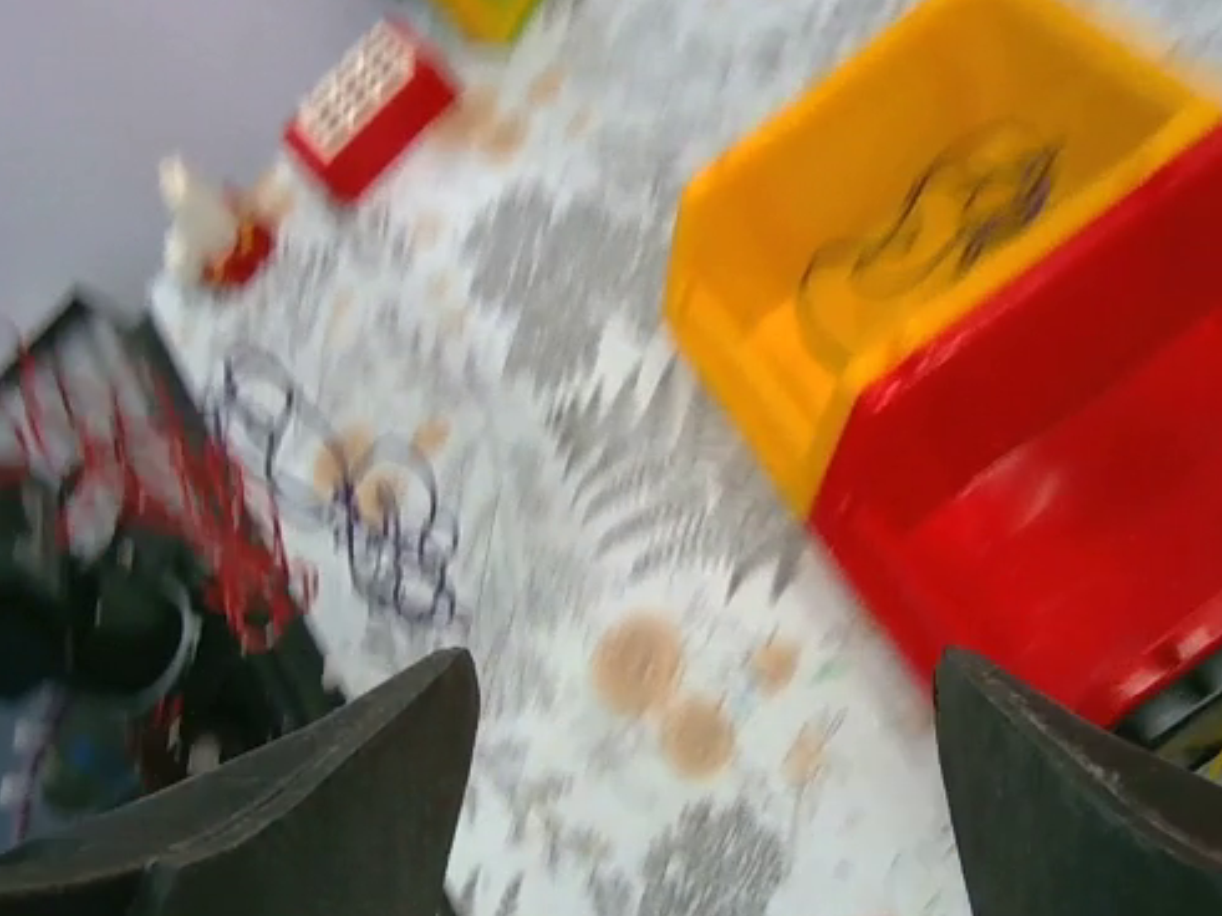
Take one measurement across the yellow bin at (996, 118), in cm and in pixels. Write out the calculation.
Actual size ≈ 17.8 cm
Edges: (708, 385), (1092, 20)
Apparent size = √((1092 − 708)² + (385 − 20)²) = 530 px
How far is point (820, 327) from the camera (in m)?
0.406
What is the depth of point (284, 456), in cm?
51.8
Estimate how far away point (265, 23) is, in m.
0.629
